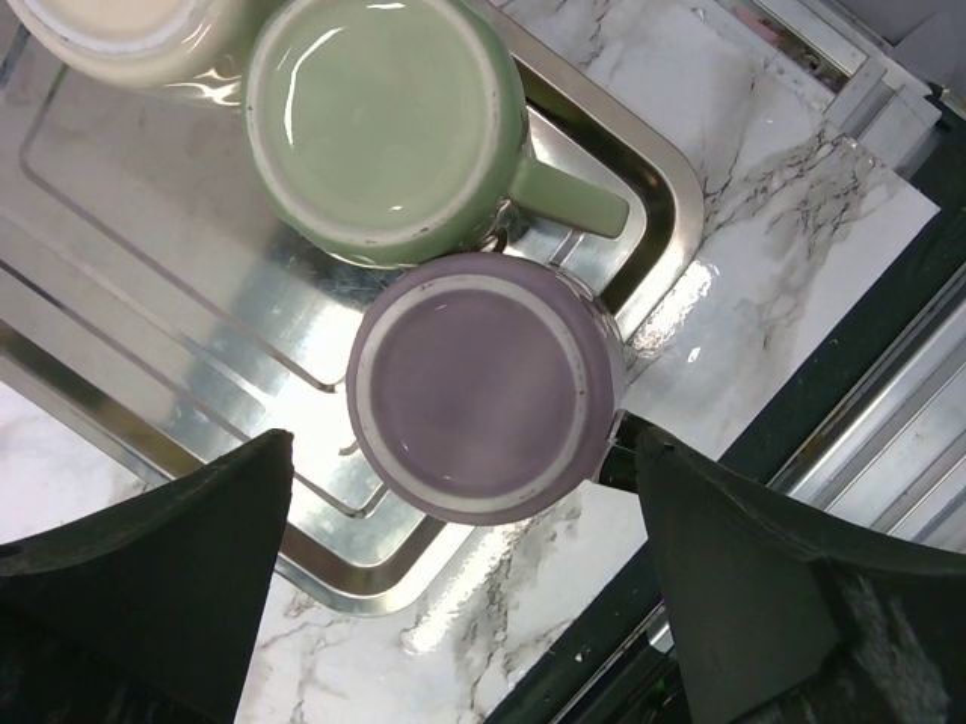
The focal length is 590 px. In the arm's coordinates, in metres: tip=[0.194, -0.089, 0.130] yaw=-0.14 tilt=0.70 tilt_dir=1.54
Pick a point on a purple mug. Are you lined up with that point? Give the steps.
Purple mug: at (483, 386)
Where the gripper would land if lowered vertically: (474, 417)
Offset right in the picture ~ 0.003 m
Offset up in the picture ~ 0.008 m
Picture right, in the arm's axes = (cos(yaw), sin(yaw)) = (cos(-0.14), sin(-0.14)) = (0.990, -0.140)
Picture up, in the arm's axes = (-sin(yaw), cos(yaw)) = (0.140, 0.990)
Move = offset right * picture right + offset up * picture up = 0.003 * (0.990, -0.140) + 0.008 * (0.140, 0.990) = (0.004, 0.007) m
Target = tip + move = (0.194, -0.089) + (0.004, 0.007) = (0.198, -0.082) m
Distance to move = sqrt(0.004**2 + 0.007**2) = 0.008 m
Lined up (within 0.02 m)? 0.008 < 0.02, so yes
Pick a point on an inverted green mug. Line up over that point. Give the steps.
Inverted green mug: at (385, 128)
Where the gripper would land if lowered vertically: (474, 417)
Offset right in the picture ~ -0.024 m
Offset up in the picture ~ 0.082 m
Picture right, in the arm's axes = (cos(yaw), sin(yaw)) = (cos(-0.14), sin(-0.14)) = (0.990, -0.140)
Picture up, in the arm's axes = (-sin(yaw), cos(yaw)) = (0.140, 0.990)
Move = offset right * picture right + offset up * picture up = -0.024 * (0.990, -0.140) + 0.082 * (0.140, 0.990) = (-0.012, 0.085) m
Target = tip + move = (0.194, -0.089) + (-0.012, 0.085) = (0.182, -0.004) m
Distance to move = sqrt((-0.012)**2 + 0.085**2) = 0.086 m
Lined up to begin with (within 0.02 m)? 0.086 >= 0.02, so no
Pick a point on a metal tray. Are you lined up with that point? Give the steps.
Metal tray: at (151, 285)
Where the gripper would land if lowered vertically: (474, 417)
Offset right in the picture ~ -0.159 m
Offset up in the picture ~ 0.036 m
Picture right, in the arm's axes = (cos(yaw), sin(yaw)) = (cos(-0.14), sin(-0.14)) = (0.990, -0.140)
Picture up, in the arm's axes = (-sin(yaw), cos(yaw)) = (0.140, 0.990)
Move = offset right * picture right + offset up * picture up = -0.159 * (0.990, -0.140) + 0.036 * (0.140, 0.990) = (-0.152, 0.058) m
Target = tip + move = (0.194, -0.089) + (-0.152, 0.058) = (0.042, -0.031) m
Distance to move = sqrt((-0.152)**2 + 0.058**2) = 0.163 m
Lined up (within 0.02 m)? 0.163 >= 0.02, so no
